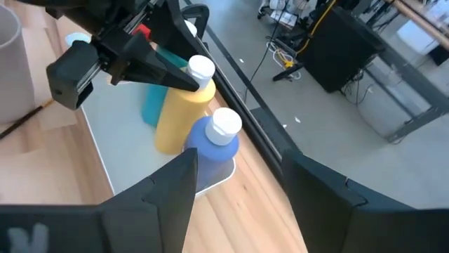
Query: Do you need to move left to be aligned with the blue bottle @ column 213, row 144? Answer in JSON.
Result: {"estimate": true}
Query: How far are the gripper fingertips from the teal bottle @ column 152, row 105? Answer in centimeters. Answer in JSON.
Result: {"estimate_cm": 25.4}
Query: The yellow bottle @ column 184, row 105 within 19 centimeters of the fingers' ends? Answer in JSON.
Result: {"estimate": true}
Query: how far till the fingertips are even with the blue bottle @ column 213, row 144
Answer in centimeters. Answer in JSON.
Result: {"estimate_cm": 9.3}
